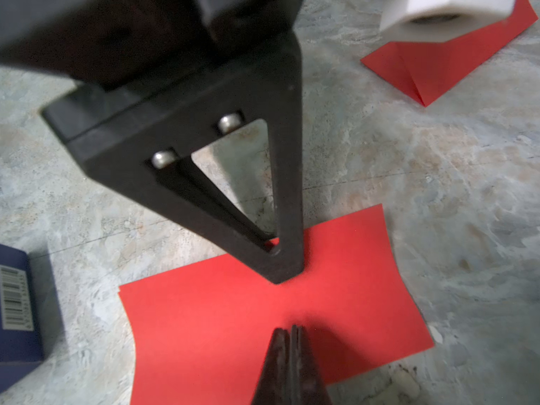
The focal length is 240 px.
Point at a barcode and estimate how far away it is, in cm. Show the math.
Location: (15, 297)
Edges: (12, 267), (18, 330)
Apparent size = sqrt((18 - 12)^2 + (330 - 267)^2) = 63 px
True size ≈ 3.0 cm
Distance = focal length * true size / apparent size = 240 * 3.0 / 63 = 11.4 cm
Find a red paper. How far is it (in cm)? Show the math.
Location: (205, 312)
Edges: (136, 364), (402, 281)
Apparent size = sqrt((402 - 136)^2 + (364 - 281)^2) = 279 px
True size ≈ 11.5 cm
Distance = focal length * true size / apparent size = 240 * 11.5 / 279 = 9.9 cm
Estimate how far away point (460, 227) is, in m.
0.112
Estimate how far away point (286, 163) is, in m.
0.076
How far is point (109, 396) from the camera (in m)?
0.096
